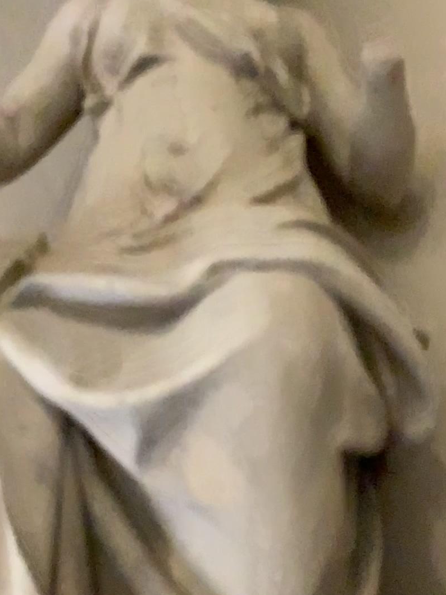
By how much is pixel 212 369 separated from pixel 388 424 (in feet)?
1.50

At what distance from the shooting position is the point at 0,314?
1646 millimetres

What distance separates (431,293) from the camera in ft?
8.57

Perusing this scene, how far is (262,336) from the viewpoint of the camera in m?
1.35

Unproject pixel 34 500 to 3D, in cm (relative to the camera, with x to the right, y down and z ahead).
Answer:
(-31, 33, 145)

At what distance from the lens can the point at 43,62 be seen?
8.32 ft

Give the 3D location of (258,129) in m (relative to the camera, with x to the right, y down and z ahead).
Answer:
(0.09, -0.43, 2.30)

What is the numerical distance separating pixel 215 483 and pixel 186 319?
0.29 m

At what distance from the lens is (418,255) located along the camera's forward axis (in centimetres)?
267

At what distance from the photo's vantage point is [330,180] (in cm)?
273

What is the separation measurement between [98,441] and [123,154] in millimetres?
1030

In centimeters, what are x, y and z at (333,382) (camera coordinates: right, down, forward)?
(18, 14, 144)

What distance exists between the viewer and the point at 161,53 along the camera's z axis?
7.74 ft

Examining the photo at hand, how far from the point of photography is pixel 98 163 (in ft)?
7.65

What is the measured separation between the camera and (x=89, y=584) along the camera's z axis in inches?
59.8
